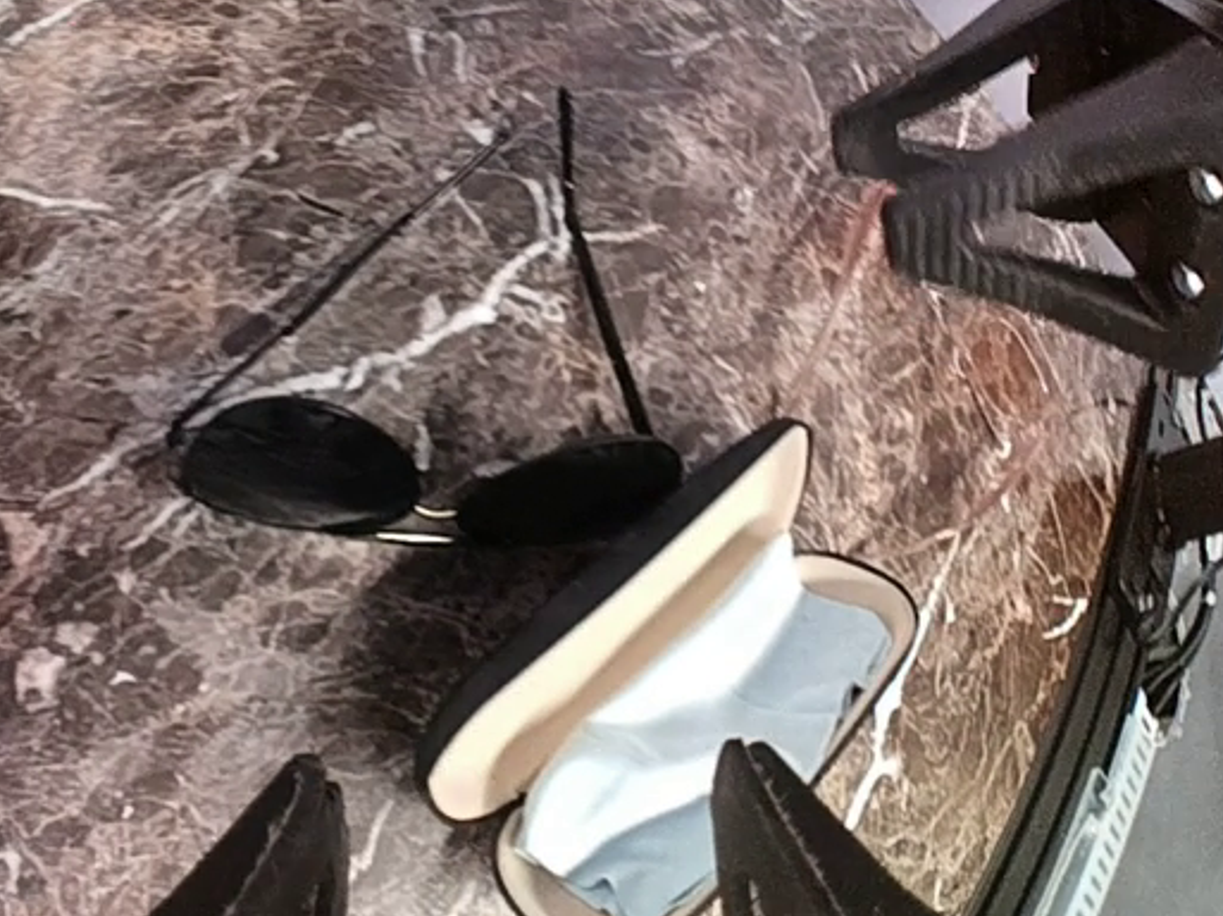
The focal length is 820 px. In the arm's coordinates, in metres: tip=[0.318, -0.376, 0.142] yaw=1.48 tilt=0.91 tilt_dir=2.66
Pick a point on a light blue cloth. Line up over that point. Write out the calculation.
Light blue cloth: pixel (768, 666)
Spot straight below the gripper: (324, 728)
Error right in the image ~ 0.135 m
Error up in the image ~ 0.014 m
Image right, in the arm's axes = (cos(yaw), sin(yaw)) = (cos(1.48), sin(1.48)) = (0.091, 0.996)
Image up, in the arm's axes = (-sin(yaw), cos(yaw)) = (-0.996, 0.091)
Move = error right * image right + error up * image up = 0.135 * (0.091, 0.996) + 0.014 * (-0.996, 0.091) = (-0.002, 0.136) m
New position = tip + move = (0.318, -0.376) + (-0.002, 0.136) = (0.316, -0.240) m
Length of the move = sqrt((-0.002)**2 + 0.136**2) = 0.136 m
Lined up to begin with (within 0.02 m)? 0.136 >= 0.02, so no
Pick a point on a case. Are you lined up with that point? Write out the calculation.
Case: pixel (659, 583)
Spot straight below the gripper: (324, 728)
Error right in the image ~ 0.079 m
Error up in the image ~ 0.038 m
Image right, in the arm's axes = (cos(yaw), sin(yaw)) = (cos(1.48), sin(1.48)) = (0.091, 0.996)
Image up, in the arm's axes = (-sin(yaw), cos(yaw)) = (-0.996, 0.091)
Move = error right * image right + error up * image up = 0.079 * (0.091, 0.996) + 0.038 * (-0.996, 0.091) = (-0.031, 0.082) m
New position = tip + move = (0.318, -0.376) + (-0.031, 0.082) = (0.287, -0.294) m
Length of the move = sqrt((-0.031)**2 + 0.082**2) = 0.088 m
Lined up (within 0.02 m)? 0.088 >= 0.02, so no
